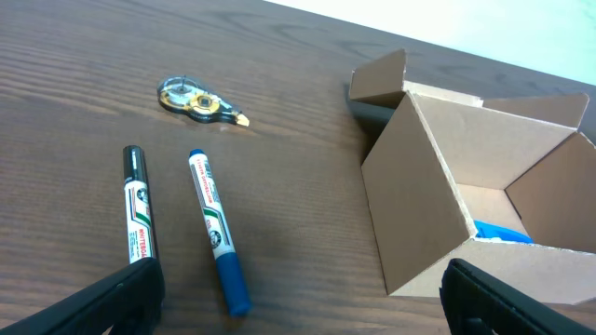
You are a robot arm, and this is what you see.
What's the lateral misalignment of the blue marker at pixel (224, 251) relative to the jaws in cm? -> left: 5.1
What about the box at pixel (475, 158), within 70 cm of the jaw tips? Answer yes or no. -> Yes
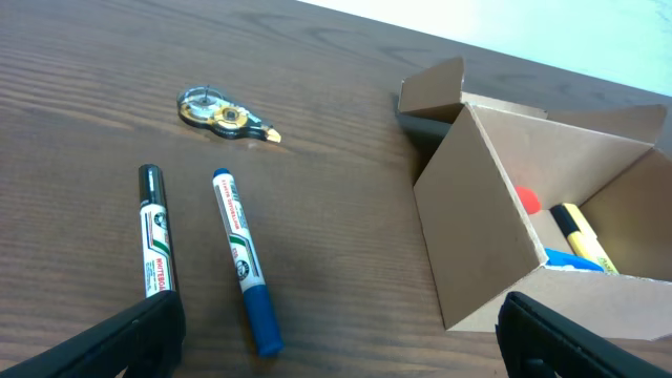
What's the lateral misalignment of the blue marker at pixel (246, 260) relative to the jaws in cm? -> left: 5.8
What about the box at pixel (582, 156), within 60 cm of the jaw tips? Answer yes or no. -> Yes
